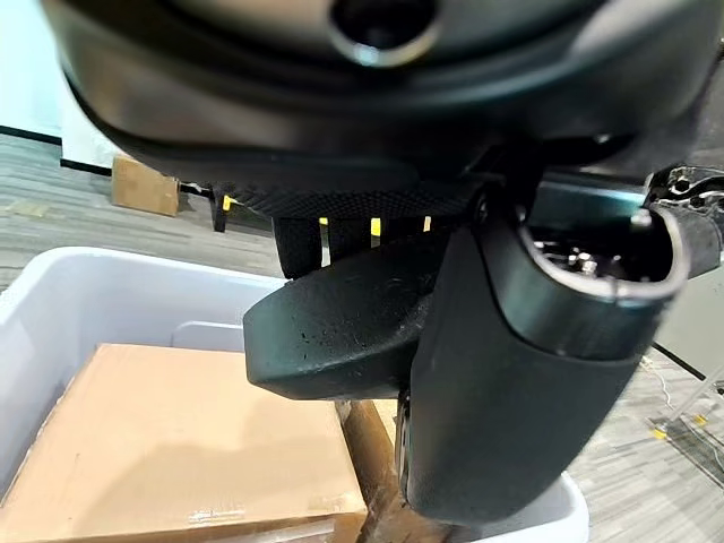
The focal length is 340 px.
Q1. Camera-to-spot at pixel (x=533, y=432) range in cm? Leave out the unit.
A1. 7.4

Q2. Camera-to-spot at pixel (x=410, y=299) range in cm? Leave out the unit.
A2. 9.7

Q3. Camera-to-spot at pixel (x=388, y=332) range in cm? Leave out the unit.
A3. 9.7

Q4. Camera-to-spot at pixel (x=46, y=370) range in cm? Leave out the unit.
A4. 35.9

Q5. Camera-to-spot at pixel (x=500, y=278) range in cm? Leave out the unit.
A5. 6.1

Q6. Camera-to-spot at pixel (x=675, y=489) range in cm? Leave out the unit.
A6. 117.2

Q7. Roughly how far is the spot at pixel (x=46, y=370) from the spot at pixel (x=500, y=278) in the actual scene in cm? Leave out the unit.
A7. 47.8

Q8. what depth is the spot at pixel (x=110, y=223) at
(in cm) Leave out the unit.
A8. 125.7

